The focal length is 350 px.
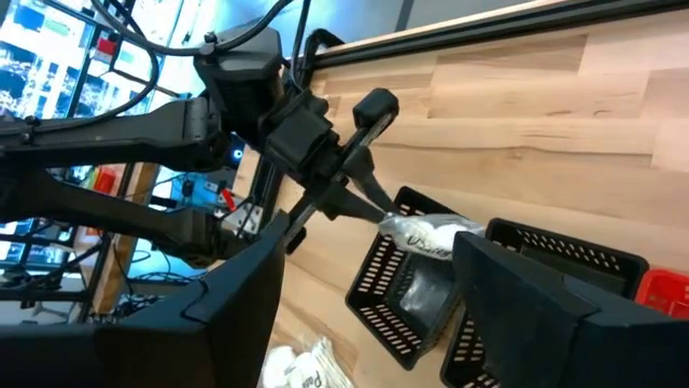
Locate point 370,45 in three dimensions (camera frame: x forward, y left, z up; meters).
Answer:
(0.549, -0.044, 0.230)

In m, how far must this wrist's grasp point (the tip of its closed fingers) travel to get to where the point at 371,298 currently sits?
0.32

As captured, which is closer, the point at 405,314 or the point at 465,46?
the point at 405,314

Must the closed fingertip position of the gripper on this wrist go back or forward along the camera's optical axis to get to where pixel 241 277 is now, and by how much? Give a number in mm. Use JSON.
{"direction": "back", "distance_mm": 34}

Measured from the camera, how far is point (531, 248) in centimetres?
32.8

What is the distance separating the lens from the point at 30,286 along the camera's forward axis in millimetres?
1427

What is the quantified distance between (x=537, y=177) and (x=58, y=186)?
551 millimetres

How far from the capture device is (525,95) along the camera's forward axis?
1.213 ft

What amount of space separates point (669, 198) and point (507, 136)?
0.14m

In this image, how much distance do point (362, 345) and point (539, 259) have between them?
239 mm

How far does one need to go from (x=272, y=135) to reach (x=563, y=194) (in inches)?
10.60

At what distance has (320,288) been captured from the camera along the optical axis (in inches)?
20.61

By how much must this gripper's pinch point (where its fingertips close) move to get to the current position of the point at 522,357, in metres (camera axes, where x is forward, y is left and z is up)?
(-0.033, -0.029, -0.018)

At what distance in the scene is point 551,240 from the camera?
28.7 centimetres

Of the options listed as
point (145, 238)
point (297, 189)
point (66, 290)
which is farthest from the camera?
point (66, 290)

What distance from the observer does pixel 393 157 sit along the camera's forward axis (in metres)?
0.48

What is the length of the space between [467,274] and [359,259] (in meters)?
0.39

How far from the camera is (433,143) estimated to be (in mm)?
439

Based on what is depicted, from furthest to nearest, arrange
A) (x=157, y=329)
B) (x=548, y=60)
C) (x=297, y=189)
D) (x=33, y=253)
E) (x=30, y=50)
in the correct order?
(x=30, y=50)
(x=33, y=253)
(x=297, y=189)
(x=548, y=60)
(x=157, y=329)

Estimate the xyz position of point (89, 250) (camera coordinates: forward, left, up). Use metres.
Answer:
(1.479, 1.077, -0.249)

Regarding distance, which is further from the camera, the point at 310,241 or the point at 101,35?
the point at 101,35

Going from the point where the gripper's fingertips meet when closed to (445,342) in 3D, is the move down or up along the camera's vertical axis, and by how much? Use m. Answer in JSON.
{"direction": "down", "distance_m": 0.140}

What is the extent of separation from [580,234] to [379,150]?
269mm

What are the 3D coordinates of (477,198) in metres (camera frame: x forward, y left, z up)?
(0.381, -0.147, -0.007)

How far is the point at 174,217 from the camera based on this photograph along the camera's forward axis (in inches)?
21.60

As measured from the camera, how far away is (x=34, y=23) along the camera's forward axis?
329.6 centimetres

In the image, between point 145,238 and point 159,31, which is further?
point 159,31
